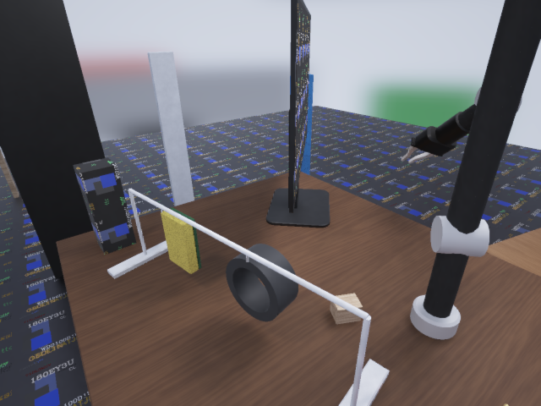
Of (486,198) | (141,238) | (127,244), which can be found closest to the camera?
(486,198)

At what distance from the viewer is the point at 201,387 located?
1.473 ft

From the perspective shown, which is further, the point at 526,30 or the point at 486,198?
the point at 486,198

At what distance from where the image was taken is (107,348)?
1.675 ft

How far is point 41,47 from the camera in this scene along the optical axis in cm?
145.1

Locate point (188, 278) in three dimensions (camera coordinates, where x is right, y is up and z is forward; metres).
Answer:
(-0.170, -0.156, 0.656)

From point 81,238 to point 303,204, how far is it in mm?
586

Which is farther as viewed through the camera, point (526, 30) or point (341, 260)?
point (341, 260)

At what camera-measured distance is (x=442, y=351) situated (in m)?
0.49

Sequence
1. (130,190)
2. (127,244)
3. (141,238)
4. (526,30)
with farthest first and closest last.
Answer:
1. (127,244)
2. (141,238)
3. (130,190)
4. (526,30)

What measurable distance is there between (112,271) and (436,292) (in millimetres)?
608

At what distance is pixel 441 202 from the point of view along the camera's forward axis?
8.566 ft

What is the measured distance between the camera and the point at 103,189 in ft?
2.24

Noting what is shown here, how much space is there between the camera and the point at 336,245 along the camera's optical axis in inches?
29.53

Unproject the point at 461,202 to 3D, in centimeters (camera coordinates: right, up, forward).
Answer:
(25.3, 0.1, 42.3)

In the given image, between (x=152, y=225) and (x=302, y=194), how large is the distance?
0.44 meters

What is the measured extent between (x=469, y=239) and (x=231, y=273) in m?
0.34

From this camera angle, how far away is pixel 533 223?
229.2cm

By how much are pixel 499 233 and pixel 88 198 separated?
2.48m

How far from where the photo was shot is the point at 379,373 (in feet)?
1.48

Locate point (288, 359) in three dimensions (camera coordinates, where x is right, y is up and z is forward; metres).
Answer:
(0.028, -0.238, 0.487)

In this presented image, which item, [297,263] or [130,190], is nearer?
[130,190]

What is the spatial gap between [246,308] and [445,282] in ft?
1.00
